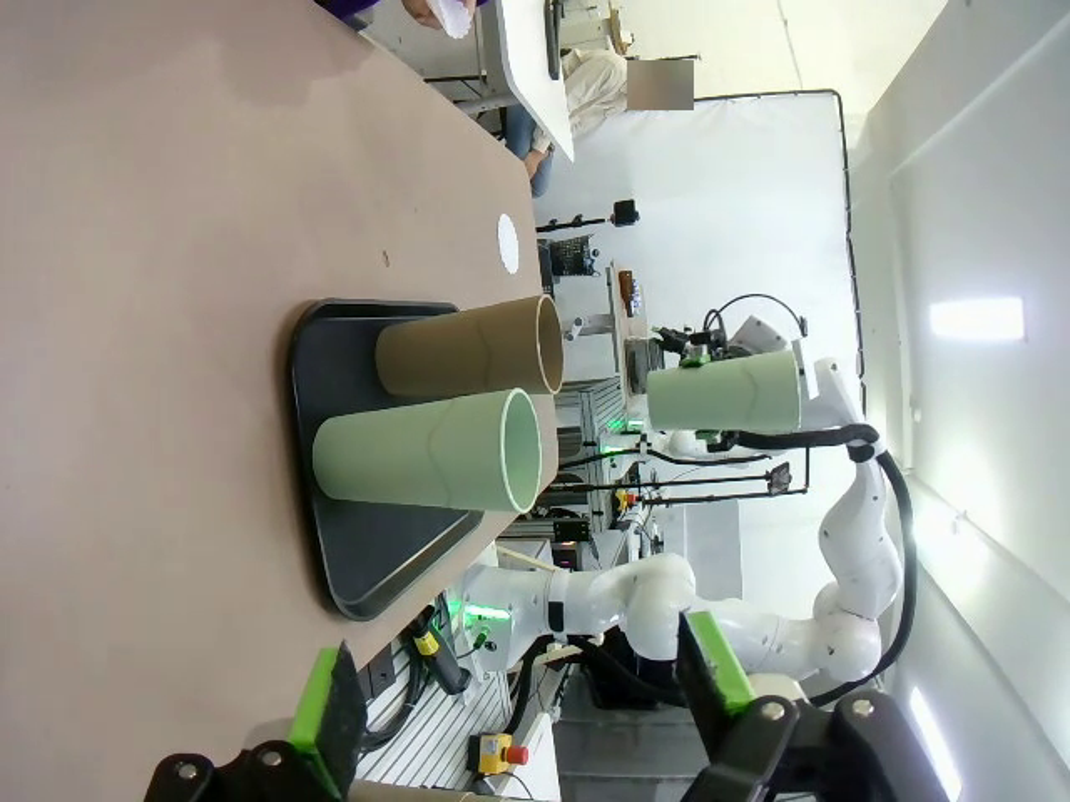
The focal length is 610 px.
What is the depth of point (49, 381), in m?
0.224
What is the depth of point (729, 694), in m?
0.099
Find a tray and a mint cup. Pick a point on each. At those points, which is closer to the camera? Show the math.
Tray: pixel (373, 550), depth ≈ 52.2 cm
Mint cup: pixel (465, 451), depth ≈ 38.5 cm
Depths: 38.5 < 52.2
Answer: mint cup
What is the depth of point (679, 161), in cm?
323.9
